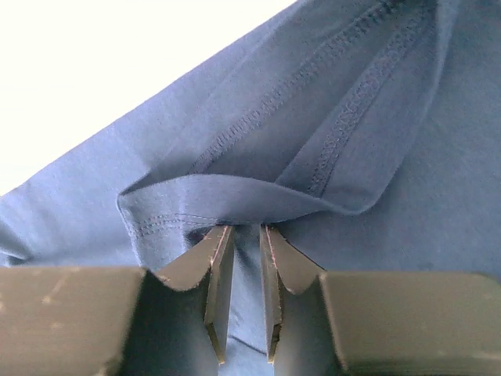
**Question:** Is the closest approach of the TCP's axis to the cloth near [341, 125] within 1 inch? True or false?
**Answer:** False.

**Question:** From this vantage point, how far off is the cloth?
**Answer:** 5 inches.

